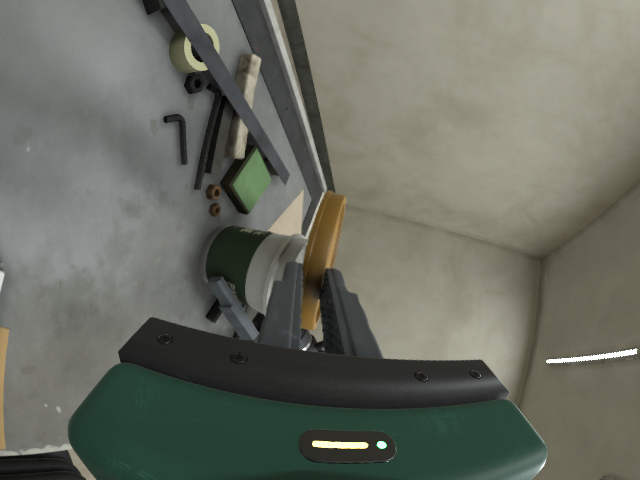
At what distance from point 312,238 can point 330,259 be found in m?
0.084

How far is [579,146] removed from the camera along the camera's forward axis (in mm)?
1209

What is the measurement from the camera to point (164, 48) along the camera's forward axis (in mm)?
186

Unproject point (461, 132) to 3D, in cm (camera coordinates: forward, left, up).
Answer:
(169.2, -103.6, 78.7)

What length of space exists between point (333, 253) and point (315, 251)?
0.112 meters

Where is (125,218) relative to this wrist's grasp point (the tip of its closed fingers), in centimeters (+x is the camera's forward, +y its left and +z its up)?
(3.1, 18.2, 4.9)

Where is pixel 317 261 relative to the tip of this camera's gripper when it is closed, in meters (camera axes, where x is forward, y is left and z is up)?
(-0.007, -0.004, 0.014)

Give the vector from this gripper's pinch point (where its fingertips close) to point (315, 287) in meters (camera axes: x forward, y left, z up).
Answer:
(-0.006, -0.003, -0.003)

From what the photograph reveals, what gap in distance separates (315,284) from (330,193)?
7.6 cm

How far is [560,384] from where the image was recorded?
1518mm

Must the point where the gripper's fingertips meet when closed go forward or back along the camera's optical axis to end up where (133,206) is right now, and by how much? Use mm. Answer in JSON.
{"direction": "forward", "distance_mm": 38}

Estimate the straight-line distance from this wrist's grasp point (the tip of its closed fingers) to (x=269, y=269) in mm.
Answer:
124

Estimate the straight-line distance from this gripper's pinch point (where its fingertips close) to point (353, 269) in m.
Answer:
2.835

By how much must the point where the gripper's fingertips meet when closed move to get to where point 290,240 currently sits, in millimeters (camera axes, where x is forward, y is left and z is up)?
(137, 29, 28)

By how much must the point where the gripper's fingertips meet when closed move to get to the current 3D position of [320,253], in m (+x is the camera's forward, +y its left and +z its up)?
(-0.006, -0.006, 0.019)

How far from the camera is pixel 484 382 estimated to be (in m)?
0.065

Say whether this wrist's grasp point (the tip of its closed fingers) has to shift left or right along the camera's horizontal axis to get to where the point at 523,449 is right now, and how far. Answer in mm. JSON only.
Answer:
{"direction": "right", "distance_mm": 54}

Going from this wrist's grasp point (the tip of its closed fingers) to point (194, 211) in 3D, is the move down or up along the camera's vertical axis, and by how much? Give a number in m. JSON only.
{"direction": "up", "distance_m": 0.064}

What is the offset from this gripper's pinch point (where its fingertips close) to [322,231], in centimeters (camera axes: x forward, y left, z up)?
(-0.2, -0.8, 3.4)

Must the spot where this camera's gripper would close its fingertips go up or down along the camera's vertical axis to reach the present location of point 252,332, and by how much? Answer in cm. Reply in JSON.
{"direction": "down", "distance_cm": 9.4}
